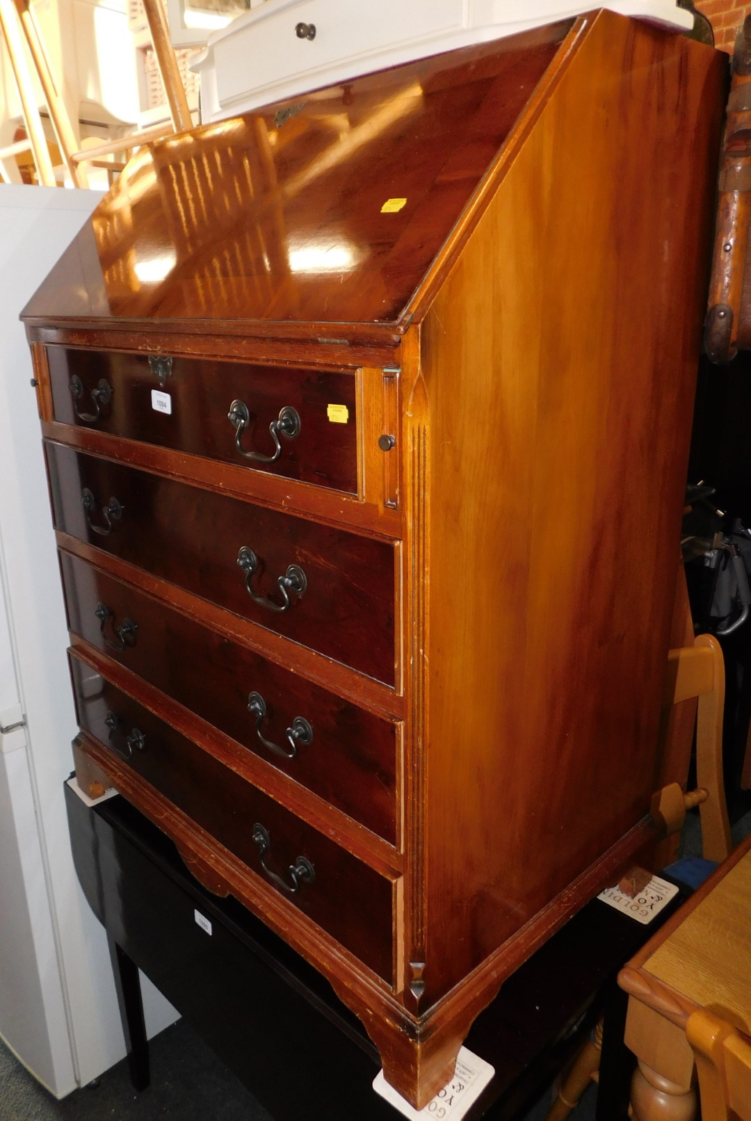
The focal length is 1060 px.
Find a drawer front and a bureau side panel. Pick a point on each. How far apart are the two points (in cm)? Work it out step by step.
Drawer front: at (228, 539), depth ~ 121.7 cm
Bureau side panel: at (564, 483), depth ~ 111.2 cm
Offset across the image ~ 37.2 cm
Depth offset = 121.7 - 111.2 = 10.5 cm
Total distance = sqrt(offset across the image**2 + depth offset**2) = sqrt(37.2**2 + 10.5**2) = 38.7 cm
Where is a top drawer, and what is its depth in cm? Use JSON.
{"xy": [211, 409], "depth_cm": 117.6}
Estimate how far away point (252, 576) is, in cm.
118.5
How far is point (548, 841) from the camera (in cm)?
124.7
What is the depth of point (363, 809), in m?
1.112
